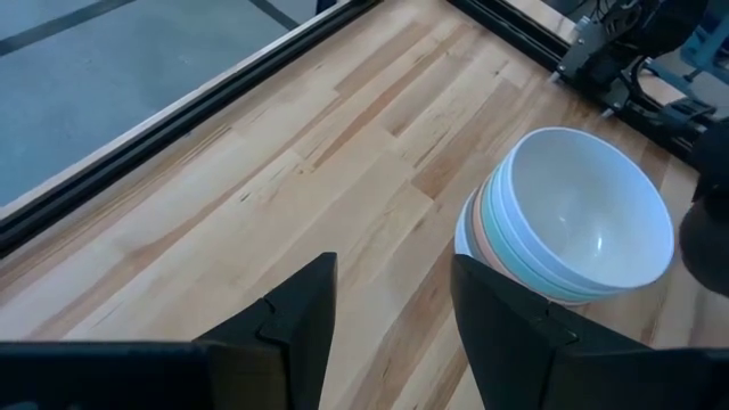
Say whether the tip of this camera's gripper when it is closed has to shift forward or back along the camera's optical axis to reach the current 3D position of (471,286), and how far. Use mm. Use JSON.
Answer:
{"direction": "back", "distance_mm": 20}

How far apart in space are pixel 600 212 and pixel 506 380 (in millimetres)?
334

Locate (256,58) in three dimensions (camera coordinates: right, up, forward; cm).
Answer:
(-14.8, 20.2, 49.5)

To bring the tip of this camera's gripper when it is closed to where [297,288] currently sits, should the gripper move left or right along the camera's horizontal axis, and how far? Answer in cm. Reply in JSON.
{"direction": "left", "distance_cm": 2.5}

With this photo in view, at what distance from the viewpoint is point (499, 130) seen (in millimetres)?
557

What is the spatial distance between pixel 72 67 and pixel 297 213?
1.601 m

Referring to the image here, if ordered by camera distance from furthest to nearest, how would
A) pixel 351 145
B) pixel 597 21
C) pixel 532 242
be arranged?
pixel 597 21 → pixel 351 145 → pixel 532 242

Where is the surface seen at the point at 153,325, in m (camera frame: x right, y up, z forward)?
(-0.197, -0.108, 0.336)

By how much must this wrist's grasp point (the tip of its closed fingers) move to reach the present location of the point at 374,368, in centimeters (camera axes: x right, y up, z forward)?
(-0.3, -13.9, 25.3)

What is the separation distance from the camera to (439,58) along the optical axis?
1.972 ft

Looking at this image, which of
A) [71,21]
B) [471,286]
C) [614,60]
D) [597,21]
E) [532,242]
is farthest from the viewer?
[71,21]

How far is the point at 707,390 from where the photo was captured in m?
0.037

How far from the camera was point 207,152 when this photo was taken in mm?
428

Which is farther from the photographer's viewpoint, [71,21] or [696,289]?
[71,21]

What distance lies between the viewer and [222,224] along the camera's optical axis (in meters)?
0.394

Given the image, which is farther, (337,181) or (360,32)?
(360,32)

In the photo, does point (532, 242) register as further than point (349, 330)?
No

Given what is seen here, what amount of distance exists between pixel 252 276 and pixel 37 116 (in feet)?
4.887

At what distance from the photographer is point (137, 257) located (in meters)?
0.359

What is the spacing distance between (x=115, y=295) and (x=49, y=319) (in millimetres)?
51

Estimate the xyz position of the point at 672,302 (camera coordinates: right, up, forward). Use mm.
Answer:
(407, -125, 486)

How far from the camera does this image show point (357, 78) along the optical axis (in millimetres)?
537

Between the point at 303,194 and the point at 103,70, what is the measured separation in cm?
153.8

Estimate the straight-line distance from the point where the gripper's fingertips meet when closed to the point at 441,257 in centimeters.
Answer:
33.8

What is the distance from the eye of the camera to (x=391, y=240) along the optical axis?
43.1cm

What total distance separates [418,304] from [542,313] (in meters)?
0.345

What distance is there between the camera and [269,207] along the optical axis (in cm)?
41.5
